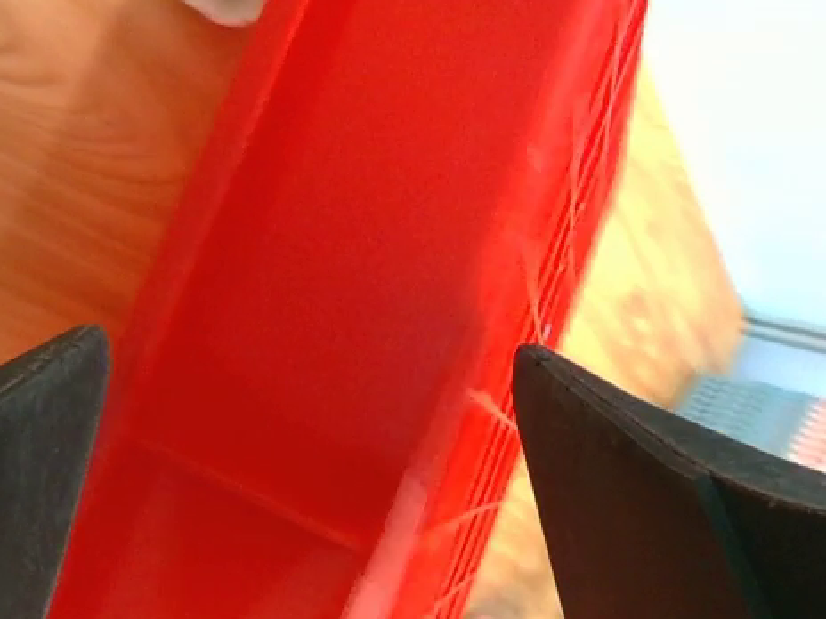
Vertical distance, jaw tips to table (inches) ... 5.8
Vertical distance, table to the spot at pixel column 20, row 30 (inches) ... 0.0
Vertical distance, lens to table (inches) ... 9.9
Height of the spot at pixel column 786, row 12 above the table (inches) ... 4.0
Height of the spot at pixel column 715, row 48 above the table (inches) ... 1.9
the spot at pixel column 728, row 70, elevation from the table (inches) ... 2.1
